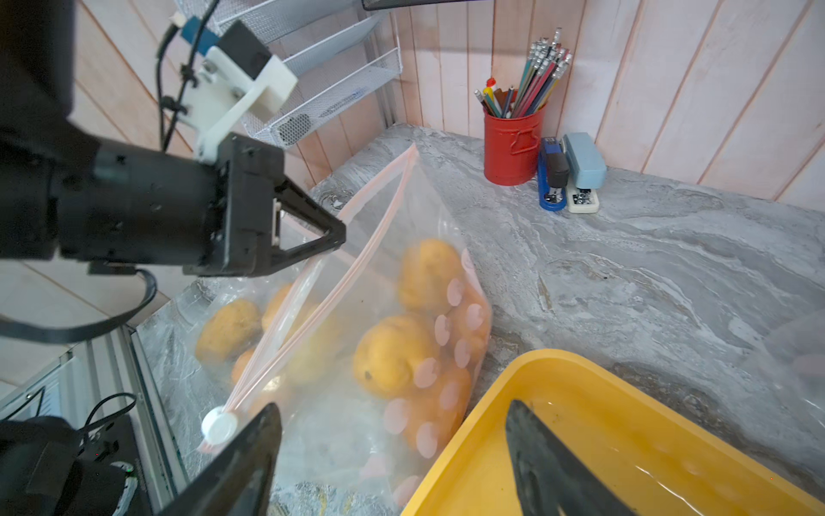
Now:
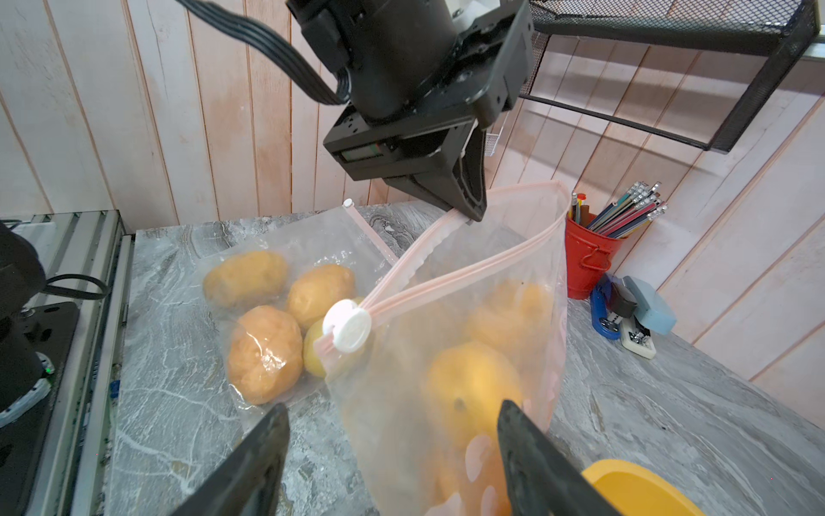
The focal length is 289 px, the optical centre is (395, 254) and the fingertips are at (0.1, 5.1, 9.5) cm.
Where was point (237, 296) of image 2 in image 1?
[224, 353]
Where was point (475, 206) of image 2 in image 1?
[328, 240]
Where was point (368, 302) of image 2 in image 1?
[230, 401]
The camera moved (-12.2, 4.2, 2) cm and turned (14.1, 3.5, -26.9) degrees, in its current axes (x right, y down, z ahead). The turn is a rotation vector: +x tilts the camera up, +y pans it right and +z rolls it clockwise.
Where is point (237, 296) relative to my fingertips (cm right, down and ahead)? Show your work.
In image 1: (224, 353)
Lens distortion: small
Without the rotation = (224, 353) rotated by (-14.1, -3.5, 26.9) degrees = (135, 335)
Disparity in x = 135 - 237 = -102 px
Pixels from centre = 135 - 395 = -260 px
Depth = (focal length × move right - pixels from centre × move ahead) / disparity = (289 × (-12.2) - (-260) × 2) / (-102) = (-3525.8 - (-520)) / (-102) = -3005.8 / (-102) = 29.5 cm
Right of the camera ≈ -16.2 cm
Down from the camera ≈ 3.9 cm
From the fingertips = (right, down, depth) - fingertips = (-16.2, 3.9, 29.5) - (0.1, 5.1, 9.5) = (-16.3, -1.2, 20.0) cm
Would closing now pinch that exact spot? no
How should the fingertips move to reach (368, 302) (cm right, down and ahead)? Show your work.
In image 1: (230, 401)
Lens distortion: small
Without the rotation = (230, 401) rotated by (-14.1, -3.5, 26.9) degrees = (104, 391)
Disparity in x = 104 - 368 = -264 px
Pixels from centre = 104 - 395 = -291 px
Depth = (focal length × move right - pixels from centre × move ahead) / disparity = (289 × (-12.2) - (-291) × 2) / (-264) = (-3525.8 - (-582)) / (-264) = -2943.8 / (-264) = 11.2 cm
Right of the camera ≈ -1.1 cm
Down from the camera ≈ 1.7 cm
From the fingertips = (right, down, depth) - fingertips = (-1.1, 1.7, 11.2) - (0.1, 5.1, 9.5) = (-1.2, -3.4, 1.7) cm
Would closing now pinch that exact spot? no
